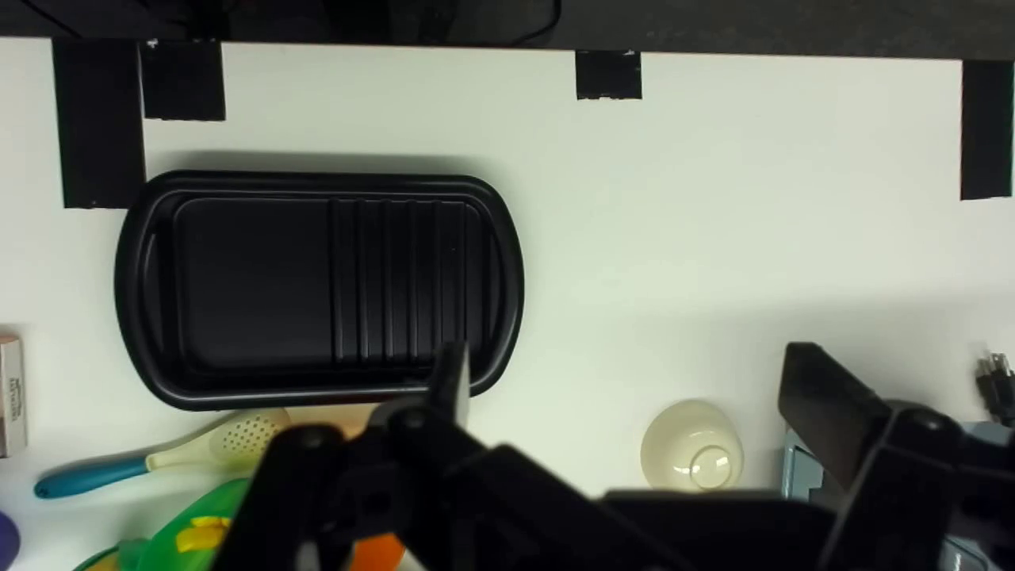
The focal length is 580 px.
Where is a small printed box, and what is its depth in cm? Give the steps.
Location: (11, 397)
Edges: (13, 334), (13, 455)
Size in pixels = 455 - 334 = 121 px
Real size ≈ 7.8 cm
Distance = focal length * real size / size in pixels = 580 * 7.8 / 121 = 37.4 cm
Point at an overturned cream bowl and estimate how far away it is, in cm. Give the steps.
Location: (691, 443)
Edges: (641, 445), (741, 445)
Size in pixels = 741 - 641 = 100 px
Real size ≈ 7.6 cm
Distance = focal length * real size / size in pixels = 580 * 7.6 / 100 = 44.1 cm
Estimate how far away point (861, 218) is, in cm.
46.9
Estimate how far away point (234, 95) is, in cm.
38.4
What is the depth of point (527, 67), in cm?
41.2
